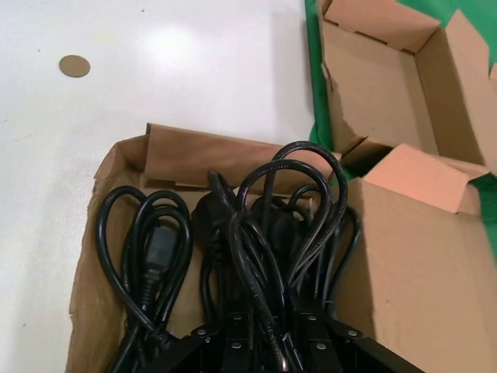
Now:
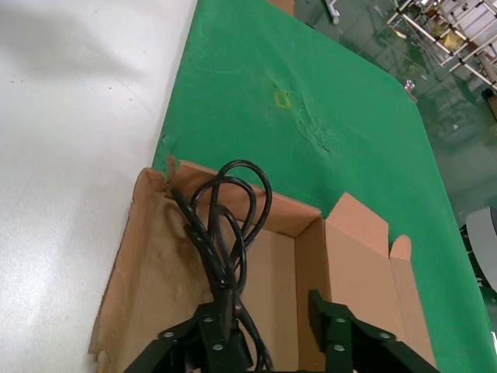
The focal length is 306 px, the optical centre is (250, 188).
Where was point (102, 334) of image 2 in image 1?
[329, 72]
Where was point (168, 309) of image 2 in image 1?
[345, 86]
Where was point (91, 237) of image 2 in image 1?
[285, 42]
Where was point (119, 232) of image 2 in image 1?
[300, 41]
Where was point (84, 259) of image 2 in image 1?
[286, 54]
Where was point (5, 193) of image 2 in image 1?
[230, 14]
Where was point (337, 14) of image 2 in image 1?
out of view
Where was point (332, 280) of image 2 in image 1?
[457, 66]
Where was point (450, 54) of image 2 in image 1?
out of view
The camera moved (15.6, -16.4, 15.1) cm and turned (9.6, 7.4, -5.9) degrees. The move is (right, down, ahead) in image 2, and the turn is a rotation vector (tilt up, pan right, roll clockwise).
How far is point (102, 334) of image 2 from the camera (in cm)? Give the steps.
Same point in image 1: (329, 72)
Lens distortion: small
Without the rotation = (329, 72) rotated by (-9.6, -7.4, 5.9) degrees = (294, 136)
Parallax in y = 136 - 334 = -198 px
Pixels from centre = 136 - 188 = -52 px
Depth = (focal length * move down - pixels from centre * move ahead) / parallax = (306 * (-16.4) - (-52) * 15.1) / (-198) = (-5018.4 - (-785.2)) / (-198) = -4233.2 / (-198) = 21.4 cm
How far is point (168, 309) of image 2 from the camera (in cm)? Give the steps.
Same point in image 1: (345, 86)
Lens distortion: small
Without the rotation = (345, 86) rotated by (-9.6, -7.4, 5.9) degrees = (307, 150)
Parallax in y = 150 - 309 = -159 px
Pixels from centre = 150 - 188 = -38 px
Depth = (focal length * move down - pixels from centre * move ahead) / parallax = (306 * (-16.4) - (-38) * 15.1) / (-159) = (-5018.4 - (-573.8)) / (-159) = -4444.6 / (-159) = 28.0 cm
